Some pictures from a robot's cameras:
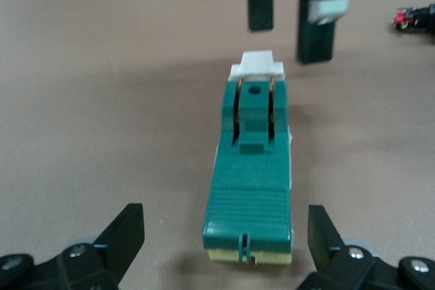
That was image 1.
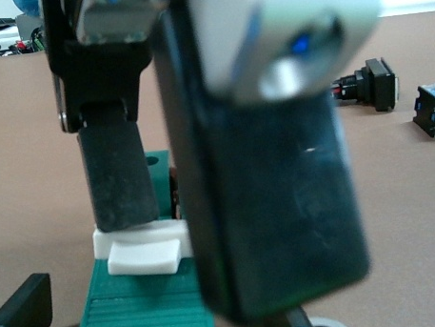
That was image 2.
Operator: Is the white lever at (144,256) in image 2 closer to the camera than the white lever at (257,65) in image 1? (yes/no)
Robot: yes
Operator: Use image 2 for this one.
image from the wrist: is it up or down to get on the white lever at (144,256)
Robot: up
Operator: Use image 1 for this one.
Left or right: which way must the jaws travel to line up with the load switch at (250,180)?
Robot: right
